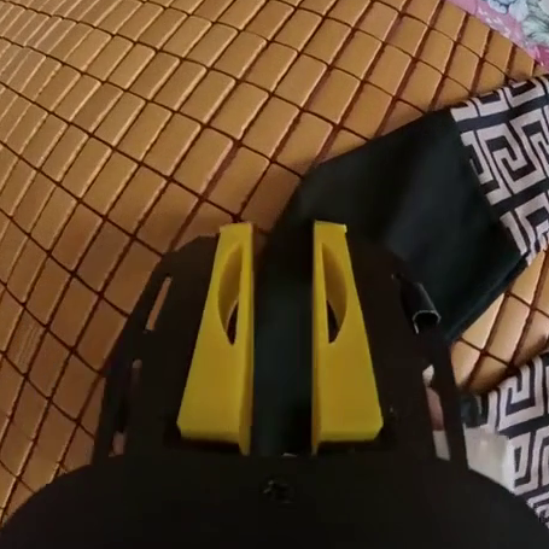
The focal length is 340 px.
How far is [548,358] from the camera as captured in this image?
13.7cm

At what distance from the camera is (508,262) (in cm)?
13.7

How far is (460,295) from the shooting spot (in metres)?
0.136

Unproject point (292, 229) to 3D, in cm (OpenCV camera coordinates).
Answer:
(0.7, -1.8, 13.8)

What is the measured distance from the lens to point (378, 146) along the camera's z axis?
0.141 meters

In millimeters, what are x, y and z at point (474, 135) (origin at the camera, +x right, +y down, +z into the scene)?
(100, -66, 141)

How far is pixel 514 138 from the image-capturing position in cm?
14.4

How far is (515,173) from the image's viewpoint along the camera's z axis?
0.473ft

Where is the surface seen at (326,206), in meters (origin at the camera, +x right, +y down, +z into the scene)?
(0.022, -0.028, 0.139)

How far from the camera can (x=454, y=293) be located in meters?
0.137

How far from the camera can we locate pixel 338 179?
0.459 feet

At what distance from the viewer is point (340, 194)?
14.0cm
